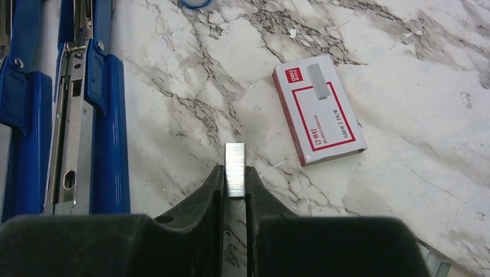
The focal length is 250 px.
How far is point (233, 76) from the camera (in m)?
0.177
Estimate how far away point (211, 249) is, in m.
0.081
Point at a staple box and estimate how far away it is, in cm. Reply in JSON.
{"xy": [319, 110], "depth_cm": 15.6}
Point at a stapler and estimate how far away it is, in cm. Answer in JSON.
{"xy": [110, 115], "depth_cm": 15.8}
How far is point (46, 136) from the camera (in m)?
0.160
